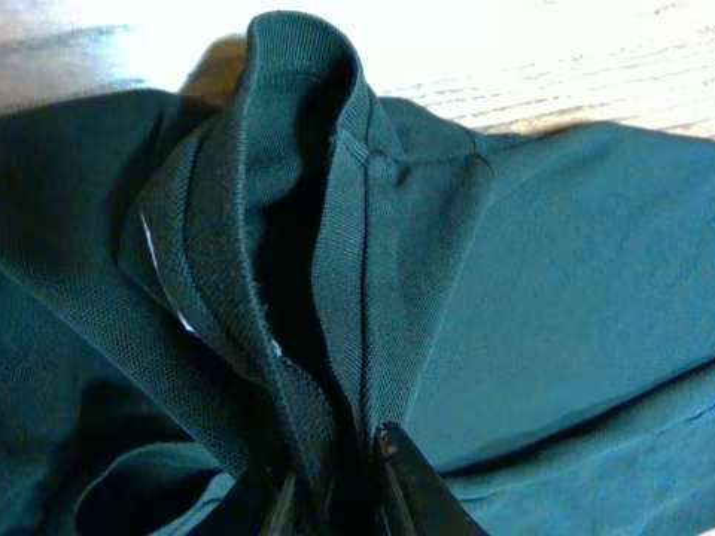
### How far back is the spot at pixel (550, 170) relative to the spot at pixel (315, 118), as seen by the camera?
54 mm

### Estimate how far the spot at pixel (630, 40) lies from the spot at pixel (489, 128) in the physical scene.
85 mm

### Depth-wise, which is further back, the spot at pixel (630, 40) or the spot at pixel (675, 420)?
the spot at pixel (675, 420)

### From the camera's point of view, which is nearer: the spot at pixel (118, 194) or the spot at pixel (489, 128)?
the spot at pixel (118, 194)

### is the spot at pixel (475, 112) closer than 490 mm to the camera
yes

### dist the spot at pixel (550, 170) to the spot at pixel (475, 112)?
51 mm

